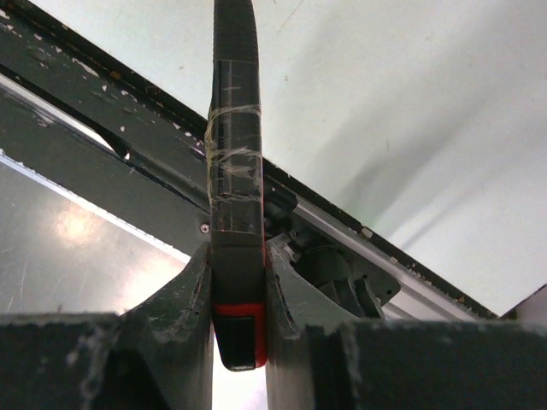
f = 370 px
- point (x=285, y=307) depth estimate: 8.3 cm
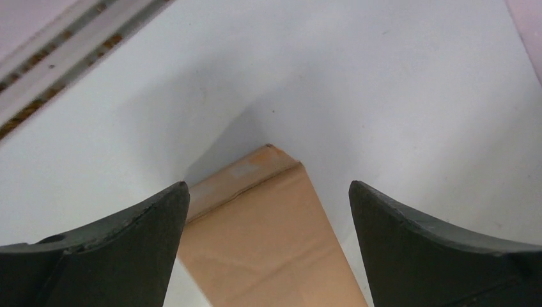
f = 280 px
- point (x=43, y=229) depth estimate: 26.1 cm
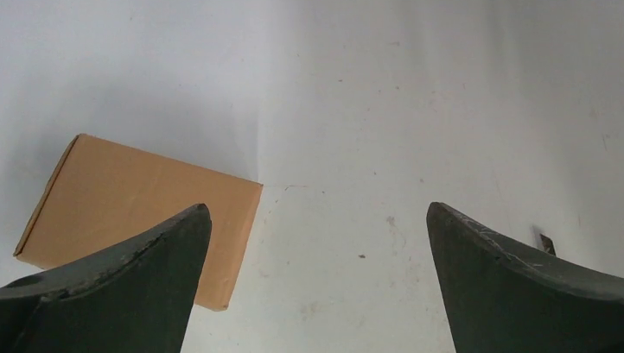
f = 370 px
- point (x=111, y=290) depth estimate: 8.1 cm
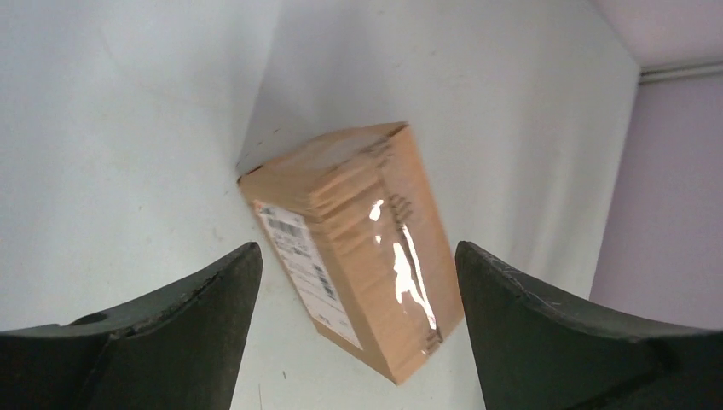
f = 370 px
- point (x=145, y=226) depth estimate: 27.5 cm
